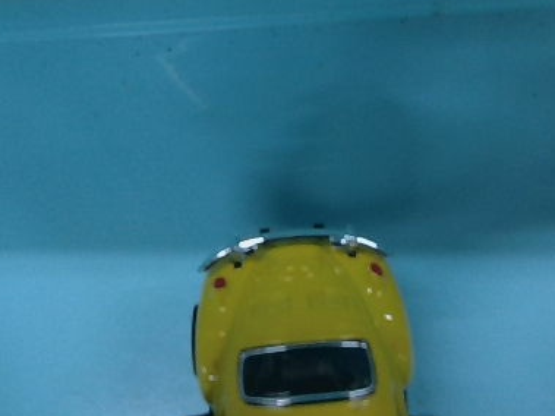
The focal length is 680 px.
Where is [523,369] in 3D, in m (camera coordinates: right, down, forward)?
(0.065, 0.042, 0.179)

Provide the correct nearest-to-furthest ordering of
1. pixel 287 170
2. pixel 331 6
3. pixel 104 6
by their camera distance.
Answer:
pixel 104 6, pixel 331 6, pixel 287 170

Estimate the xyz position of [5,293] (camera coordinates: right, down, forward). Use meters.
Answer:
(-0.082, 0.026, 0.201)

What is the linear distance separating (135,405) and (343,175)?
0.311ft

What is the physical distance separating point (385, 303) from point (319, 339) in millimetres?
20

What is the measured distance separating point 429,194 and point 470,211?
0.011m

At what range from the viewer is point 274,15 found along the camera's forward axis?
16.4 cm

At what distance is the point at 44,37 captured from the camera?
0.178m

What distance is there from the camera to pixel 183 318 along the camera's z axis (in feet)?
0.631

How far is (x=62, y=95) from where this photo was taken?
0.596ft

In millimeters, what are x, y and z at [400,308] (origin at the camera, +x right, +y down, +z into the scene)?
(27, 22, 150)

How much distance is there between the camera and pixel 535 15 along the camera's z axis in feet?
0.511

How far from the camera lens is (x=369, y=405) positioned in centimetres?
13.2

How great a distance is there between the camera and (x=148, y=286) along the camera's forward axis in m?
0.192

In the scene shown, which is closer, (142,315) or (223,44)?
(223,44)

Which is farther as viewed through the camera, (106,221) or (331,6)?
(106,221)

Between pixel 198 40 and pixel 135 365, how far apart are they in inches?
3.78

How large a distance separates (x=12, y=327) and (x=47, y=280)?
2.1cm

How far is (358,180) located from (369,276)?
32mm

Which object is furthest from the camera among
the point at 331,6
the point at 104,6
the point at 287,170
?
the point at 287,170

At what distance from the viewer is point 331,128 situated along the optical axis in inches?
6.74

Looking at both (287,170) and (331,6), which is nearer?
(331,6)

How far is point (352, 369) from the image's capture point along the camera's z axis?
134 millimetres
